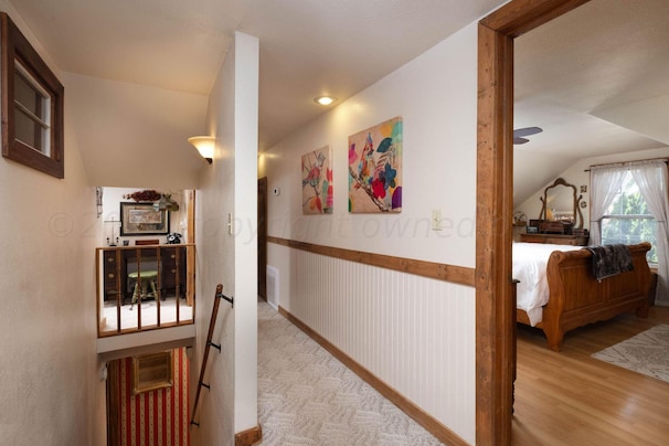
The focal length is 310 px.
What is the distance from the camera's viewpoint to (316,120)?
324 centimetres

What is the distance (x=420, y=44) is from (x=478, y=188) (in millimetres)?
945

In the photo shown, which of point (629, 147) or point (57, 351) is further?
point (629, 147)

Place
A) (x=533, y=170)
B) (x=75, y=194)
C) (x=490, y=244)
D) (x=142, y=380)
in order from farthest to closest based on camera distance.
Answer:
1. (x=533, y=170)
2. (x=142, y=380)
3. (x=75, y=194)
4. (x=490, y=244)

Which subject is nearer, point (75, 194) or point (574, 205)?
point (75, 194)

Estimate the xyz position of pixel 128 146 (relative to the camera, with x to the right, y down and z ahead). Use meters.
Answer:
(-2.03, -0.75, 3.07)

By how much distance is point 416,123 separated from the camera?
203 cm

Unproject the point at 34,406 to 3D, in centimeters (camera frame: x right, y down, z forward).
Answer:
(-166, 102, 170)

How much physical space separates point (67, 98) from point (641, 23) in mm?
3831

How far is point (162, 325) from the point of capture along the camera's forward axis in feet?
11.8

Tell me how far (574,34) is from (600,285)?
296cm

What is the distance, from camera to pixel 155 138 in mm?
3095

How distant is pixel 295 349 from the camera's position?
305cm

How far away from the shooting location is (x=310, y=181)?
3303 millimetres

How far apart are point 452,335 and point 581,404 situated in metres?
1.30

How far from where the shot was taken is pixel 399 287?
85.5 inches

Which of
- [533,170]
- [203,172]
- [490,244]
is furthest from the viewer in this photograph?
[533,170]

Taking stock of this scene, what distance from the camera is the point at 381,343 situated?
233 cm

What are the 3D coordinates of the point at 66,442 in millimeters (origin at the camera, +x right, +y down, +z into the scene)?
(-1948, 1596, 2235)

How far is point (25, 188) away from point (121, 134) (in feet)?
4.81

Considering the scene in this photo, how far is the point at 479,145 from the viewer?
1613mm

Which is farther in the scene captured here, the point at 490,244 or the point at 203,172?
the point at 203,172

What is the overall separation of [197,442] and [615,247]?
17.3 feet
